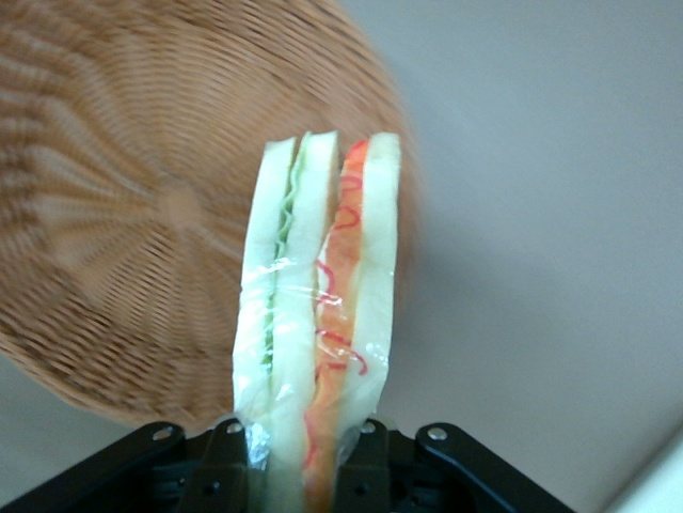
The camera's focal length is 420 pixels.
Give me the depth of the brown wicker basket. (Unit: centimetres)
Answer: 27.3
